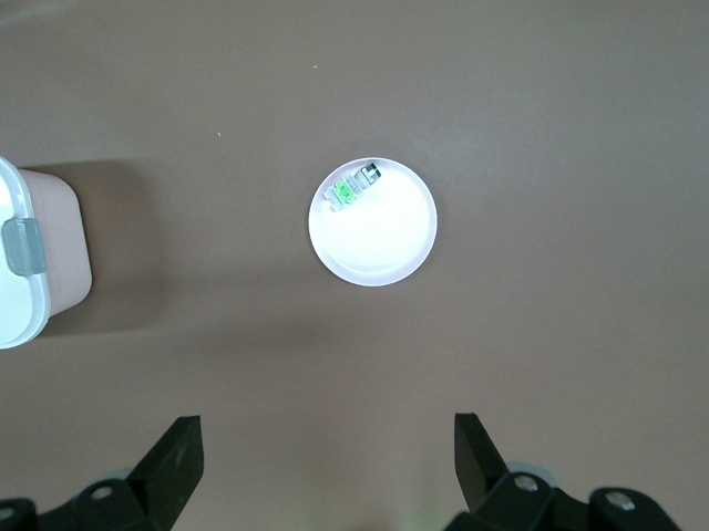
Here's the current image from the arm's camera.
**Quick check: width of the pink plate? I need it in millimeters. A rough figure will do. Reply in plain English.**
186 mm or so.

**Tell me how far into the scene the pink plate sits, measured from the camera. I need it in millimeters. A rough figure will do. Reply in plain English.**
Maybe 636 mm.

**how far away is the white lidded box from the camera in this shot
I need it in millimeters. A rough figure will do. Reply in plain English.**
501 mm, roughly.

